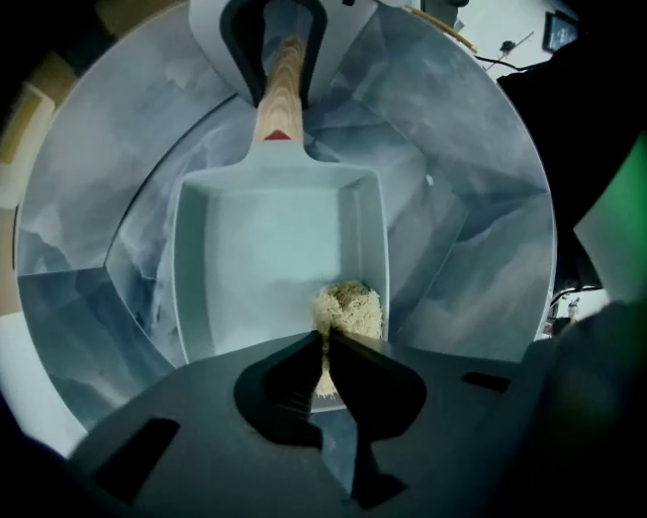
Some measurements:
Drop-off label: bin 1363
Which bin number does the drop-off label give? Bin 1363
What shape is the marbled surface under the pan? The marbled surface is round.
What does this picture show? A pale square pan with a wood-look handle sits on a round grey marbled surface, while black gripper fingers hold a rough beige clump at its near edge.
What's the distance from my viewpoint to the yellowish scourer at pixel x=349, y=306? 118 millimetres
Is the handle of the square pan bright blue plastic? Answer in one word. Wooden
